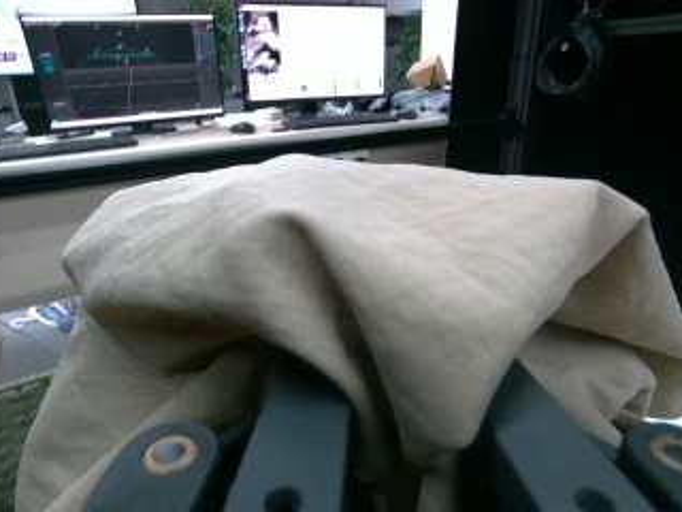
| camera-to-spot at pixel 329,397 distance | 6.7cm |
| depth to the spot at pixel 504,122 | 142.9cm |
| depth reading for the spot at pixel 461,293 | 6.6cm |
